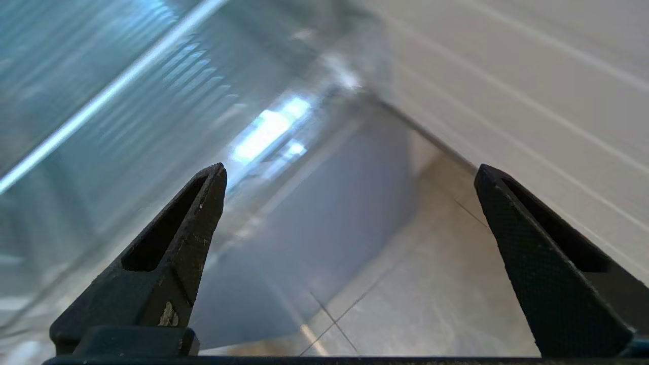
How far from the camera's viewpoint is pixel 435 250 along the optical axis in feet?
3.89

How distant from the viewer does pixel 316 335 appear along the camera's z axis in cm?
117.6

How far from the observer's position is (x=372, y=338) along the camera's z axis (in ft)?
3.68

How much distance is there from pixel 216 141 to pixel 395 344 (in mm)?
971

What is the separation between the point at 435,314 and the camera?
1.10m

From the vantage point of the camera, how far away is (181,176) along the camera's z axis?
17.92 inches

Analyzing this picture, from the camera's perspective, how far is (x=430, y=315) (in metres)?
1.11

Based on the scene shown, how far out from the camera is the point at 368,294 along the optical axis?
1.18 metres

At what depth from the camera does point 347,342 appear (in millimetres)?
1139

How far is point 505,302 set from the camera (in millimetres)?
1067

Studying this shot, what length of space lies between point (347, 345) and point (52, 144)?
1.07 meters

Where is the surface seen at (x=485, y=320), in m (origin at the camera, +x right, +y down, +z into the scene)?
(0.527, 0.456, 1.062)

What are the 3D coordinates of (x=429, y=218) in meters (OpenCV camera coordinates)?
(0.393, 0.142, 1.231)

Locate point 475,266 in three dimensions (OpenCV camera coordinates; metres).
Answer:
(0.525, 0.297, 1.133)
